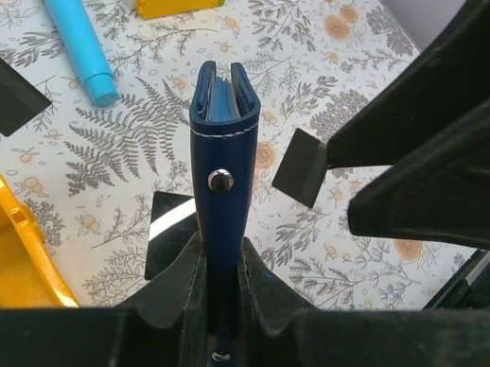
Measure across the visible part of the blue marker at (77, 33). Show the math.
Real size ≈ 3.1 cm
Edges: (63, 40), (92, 27)
Size in pixels = √((92 - 63)² + (40 - 27)²) = 32 px
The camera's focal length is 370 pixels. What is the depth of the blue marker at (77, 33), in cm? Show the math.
Distance = focal length · real size / size in pixels = 370 · 3.1 / 32 = 35.8 cm
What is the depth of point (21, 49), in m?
0.359
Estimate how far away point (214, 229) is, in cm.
10.6
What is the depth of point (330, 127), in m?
0.451
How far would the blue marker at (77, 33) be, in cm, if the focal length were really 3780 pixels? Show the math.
Distance = focal length · real size / size in pixels = 3780 · 3.1 / 32 = 366.2 cm
